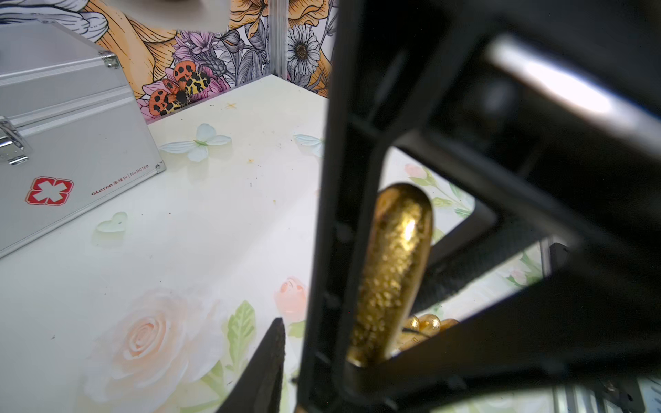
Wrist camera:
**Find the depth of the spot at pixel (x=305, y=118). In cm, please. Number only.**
54.9

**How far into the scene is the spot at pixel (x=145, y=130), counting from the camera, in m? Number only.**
0.332

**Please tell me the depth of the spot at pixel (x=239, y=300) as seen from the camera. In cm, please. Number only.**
26.8

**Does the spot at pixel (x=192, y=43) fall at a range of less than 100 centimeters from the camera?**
yep

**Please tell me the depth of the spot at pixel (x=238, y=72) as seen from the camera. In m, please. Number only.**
0.640

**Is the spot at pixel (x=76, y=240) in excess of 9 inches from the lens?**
yep

